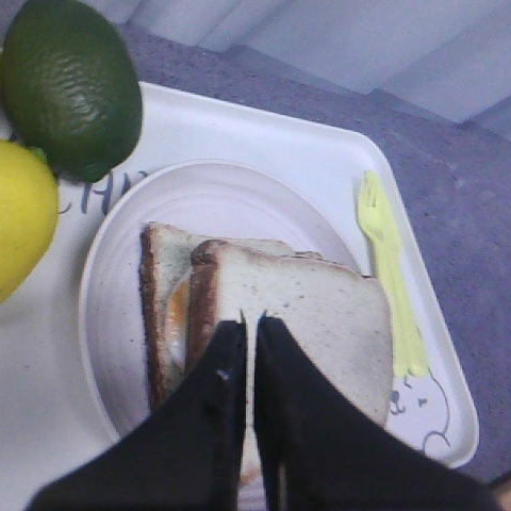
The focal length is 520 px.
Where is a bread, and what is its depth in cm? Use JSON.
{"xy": [167, 245], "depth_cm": 26.7}
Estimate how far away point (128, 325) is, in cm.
26.3
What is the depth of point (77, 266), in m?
0.26
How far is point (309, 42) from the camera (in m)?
0.48
